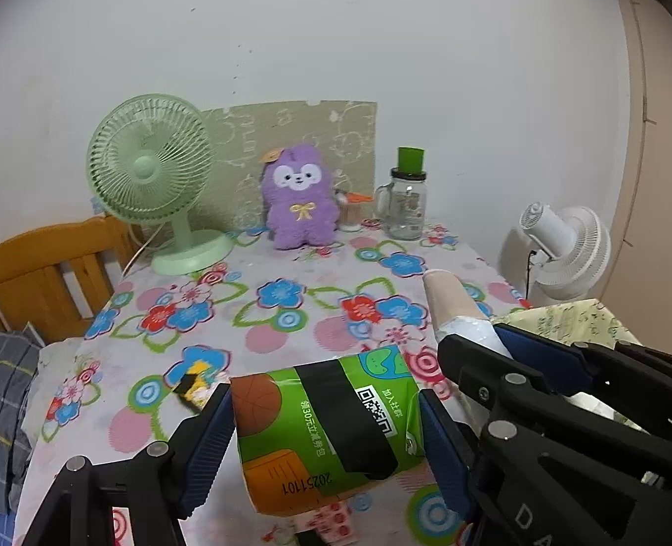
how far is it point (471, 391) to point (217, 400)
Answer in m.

0.090 m

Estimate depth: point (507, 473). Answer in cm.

4.3 cm

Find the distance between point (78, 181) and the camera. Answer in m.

0.506 m

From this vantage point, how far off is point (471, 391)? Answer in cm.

9.4 cm

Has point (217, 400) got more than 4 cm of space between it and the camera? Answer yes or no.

yes

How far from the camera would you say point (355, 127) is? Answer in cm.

62.1 cm

